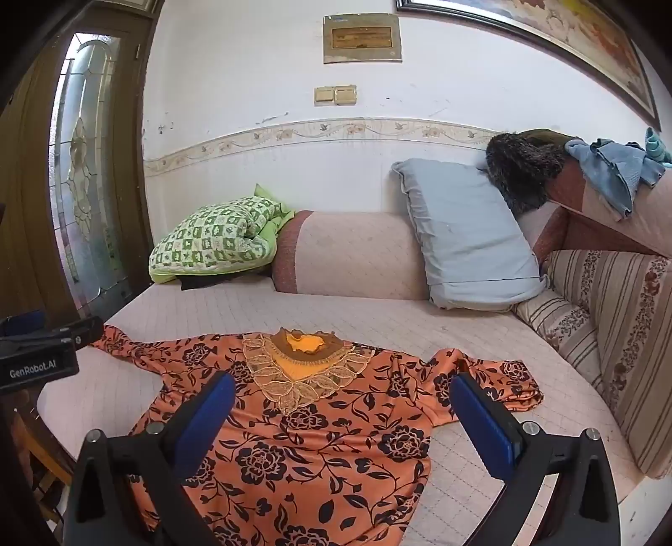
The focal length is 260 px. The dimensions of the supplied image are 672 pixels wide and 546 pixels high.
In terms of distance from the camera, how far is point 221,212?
73.3 centimetres

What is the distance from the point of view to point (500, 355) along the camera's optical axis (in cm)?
49.6

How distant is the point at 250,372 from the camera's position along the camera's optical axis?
0.466 m

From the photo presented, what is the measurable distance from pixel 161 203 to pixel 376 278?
1248mm

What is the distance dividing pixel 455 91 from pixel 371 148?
0.455 m

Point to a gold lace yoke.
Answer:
(302, 374)

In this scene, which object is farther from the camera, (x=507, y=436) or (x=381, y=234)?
(x=381, y=234)

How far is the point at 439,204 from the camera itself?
696mm

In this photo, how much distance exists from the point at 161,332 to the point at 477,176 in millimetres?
1143

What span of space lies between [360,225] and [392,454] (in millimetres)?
689

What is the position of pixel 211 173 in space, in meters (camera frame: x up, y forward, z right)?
(0.582, 1.029, -0.616)

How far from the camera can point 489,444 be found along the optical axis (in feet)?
0.227

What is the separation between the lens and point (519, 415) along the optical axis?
0.342 m

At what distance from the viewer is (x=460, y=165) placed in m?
0.806

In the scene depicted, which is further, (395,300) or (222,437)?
(395,300)

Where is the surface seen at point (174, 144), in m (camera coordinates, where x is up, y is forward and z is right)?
(0.789, 0.976, -0.865)

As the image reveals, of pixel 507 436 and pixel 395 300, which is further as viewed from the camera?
pixel 395 300

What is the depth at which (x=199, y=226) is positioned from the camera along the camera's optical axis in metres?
0.723
